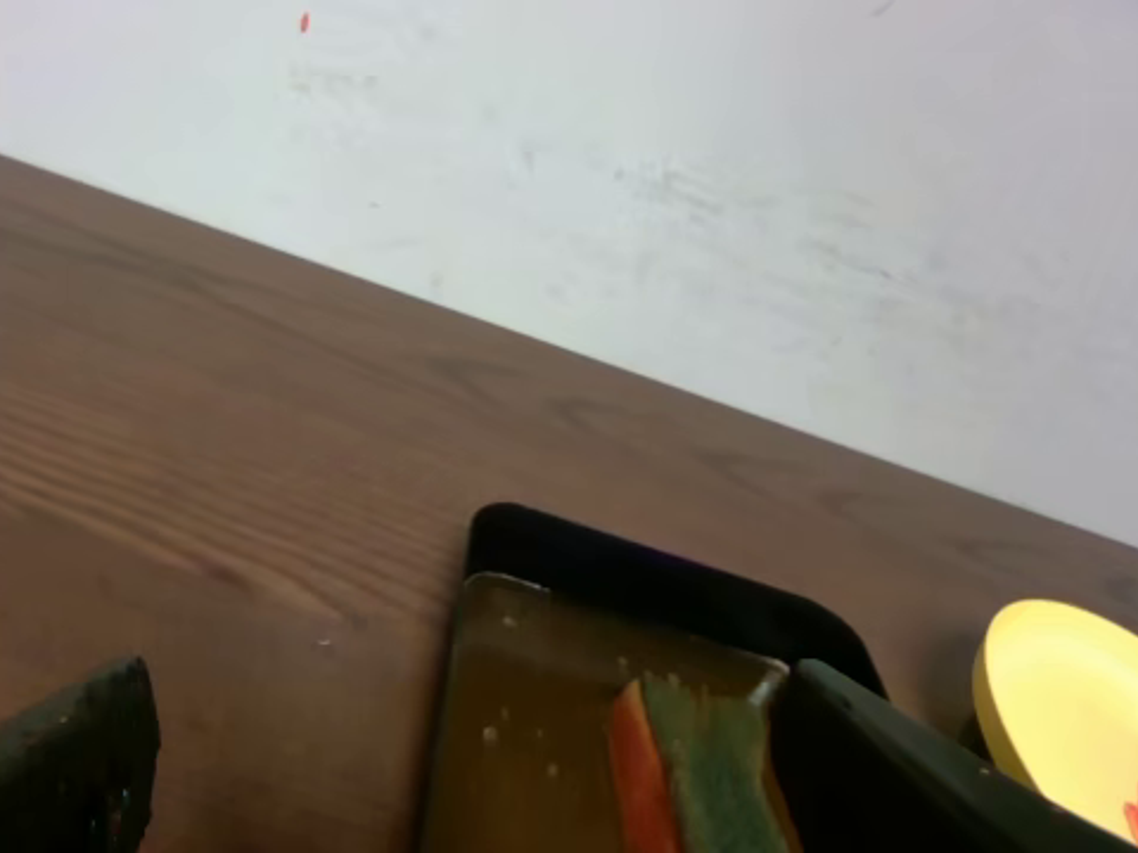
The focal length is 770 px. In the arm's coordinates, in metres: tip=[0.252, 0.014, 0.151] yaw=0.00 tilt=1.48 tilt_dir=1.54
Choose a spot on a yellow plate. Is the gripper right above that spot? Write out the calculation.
Yellow plate: pixel (1096, 714)
Where the gripper would land: below the image
Error right in the image: about 0.368 m
Error up in the image: about 0.184 m
Image right, in the arm's axes = (cos(yaw), sin(yaw)) = (cos(0.00), sin(0.00)) = (1.000, 0.000)
Image up, in the arm's axes = (-sin(yaw), cos(yaw)) = (0.000, 1.000)
Move = error right * image right + error up * image up = 0.368 * (1.000, 0.000) + 0.184 * (0.000, 1.000) = (0.368, 0.184) m
New position = tip + move = (0.252, 0.014) + (0.368, 0.184) = (0.620, 0.198) m
Length of the move = sqrt(0.368^2 + 0.184^2) = 0.411 m
Lined up (within 0.02 m)? 0.411 >= 0.02, so no
